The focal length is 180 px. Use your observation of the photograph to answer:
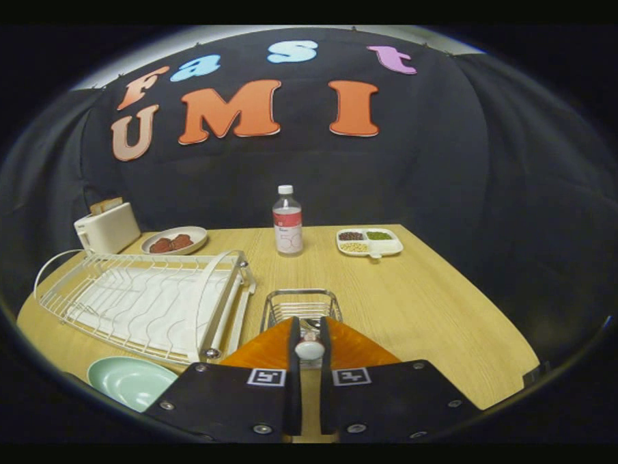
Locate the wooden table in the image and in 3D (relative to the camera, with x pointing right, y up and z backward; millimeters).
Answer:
[427, 310], at (223, -144, -279)

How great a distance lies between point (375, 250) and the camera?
1.463 feet

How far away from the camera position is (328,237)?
53.5 centimetres

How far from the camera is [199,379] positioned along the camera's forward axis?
2.04 inches

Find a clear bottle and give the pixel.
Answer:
(287, 221)

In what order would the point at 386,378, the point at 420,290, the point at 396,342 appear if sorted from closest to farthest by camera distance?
the point at 386,378
the point at 396,342
the point at 420,290

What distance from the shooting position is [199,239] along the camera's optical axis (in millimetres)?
516

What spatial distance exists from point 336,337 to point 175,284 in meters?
0.375

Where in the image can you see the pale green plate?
[130,380]

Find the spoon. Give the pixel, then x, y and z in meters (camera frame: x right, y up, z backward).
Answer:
[310, 348], at (0.001, -0.063, -0.087)

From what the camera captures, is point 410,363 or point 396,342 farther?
point 396,342

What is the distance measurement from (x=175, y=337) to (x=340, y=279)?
0.330 meters

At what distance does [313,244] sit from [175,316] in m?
0.369

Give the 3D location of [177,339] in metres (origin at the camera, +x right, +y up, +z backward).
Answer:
(-0.206, -0.168, -0.206)

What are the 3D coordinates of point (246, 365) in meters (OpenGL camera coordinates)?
(-0.031, -0.067, -0.073)

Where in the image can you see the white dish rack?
(153, 304)

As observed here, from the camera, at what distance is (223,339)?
0.220 m

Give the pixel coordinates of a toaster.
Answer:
(106, 227)

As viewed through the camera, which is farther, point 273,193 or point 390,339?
point 273,193

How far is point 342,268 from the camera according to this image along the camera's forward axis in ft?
1.325

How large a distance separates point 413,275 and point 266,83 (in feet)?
2.411

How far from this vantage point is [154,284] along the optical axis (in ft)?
1.005

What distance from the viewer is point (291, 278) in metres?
0.375
